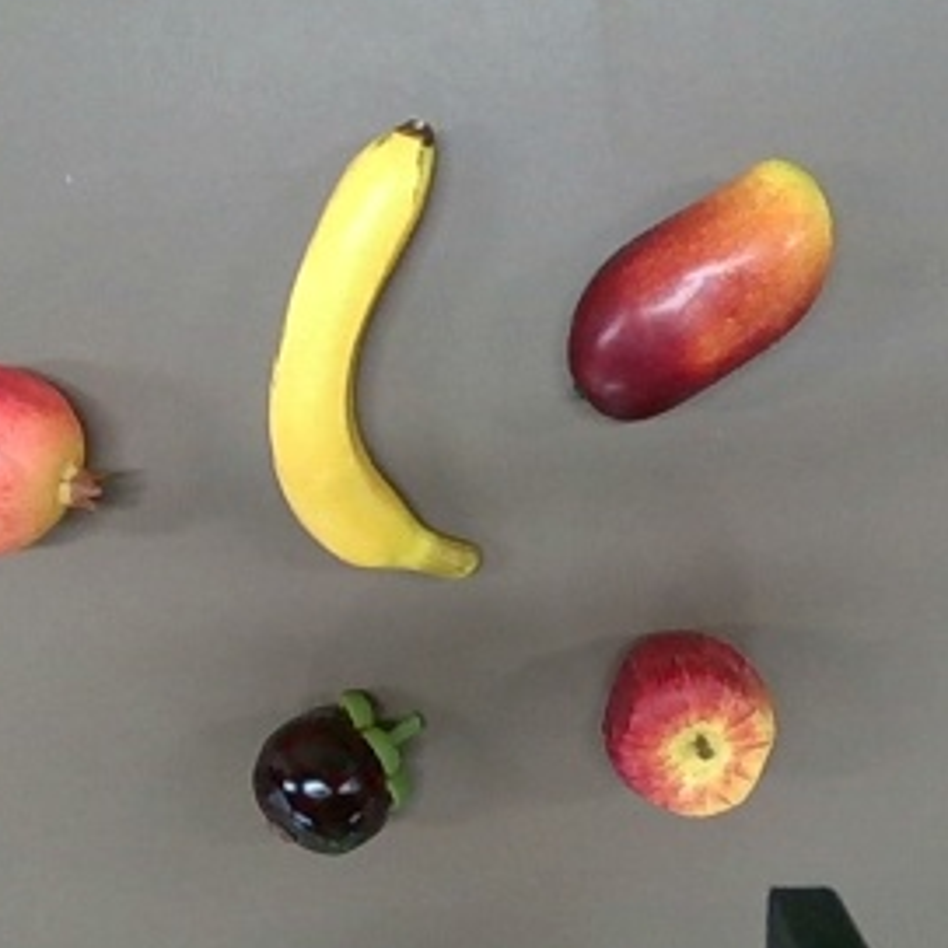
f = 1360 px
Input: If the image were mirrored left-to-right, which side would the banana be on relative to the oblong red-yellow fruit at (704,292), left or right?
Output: right
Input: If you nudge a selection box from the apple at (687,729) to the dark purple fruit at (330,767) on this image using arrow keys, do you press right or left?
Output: left
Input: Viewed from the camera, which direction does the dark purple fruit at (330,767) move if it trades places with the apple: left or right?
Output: right
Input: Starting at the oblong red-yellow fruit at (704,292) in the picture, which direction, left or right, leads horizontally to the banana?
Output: left
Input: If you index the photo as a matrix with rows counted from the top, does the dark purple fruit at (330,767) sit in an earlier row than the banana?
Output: no
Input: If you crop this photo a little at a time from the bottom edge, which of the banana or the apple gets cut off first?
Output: the apple
